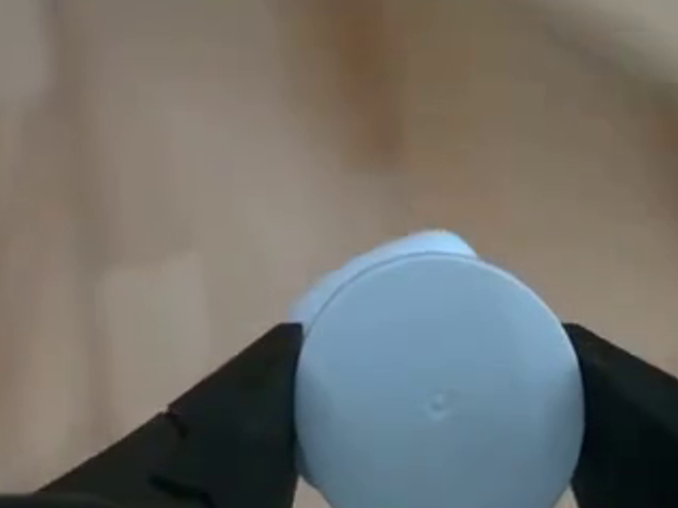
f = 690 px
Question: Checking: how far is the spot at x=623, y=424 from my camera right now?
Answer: 7.9 centimetres

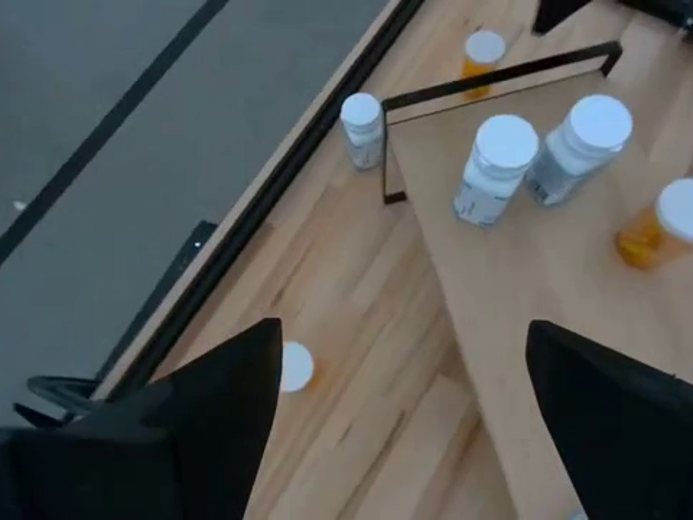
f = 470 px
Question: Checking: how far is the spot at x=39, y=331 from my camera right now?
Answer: 141.4 centimetres

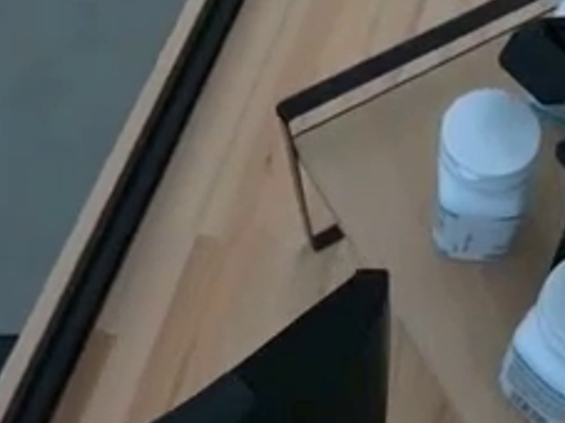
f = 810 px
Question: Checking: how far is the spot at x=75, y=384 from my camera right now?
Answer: 52.5 centimetres

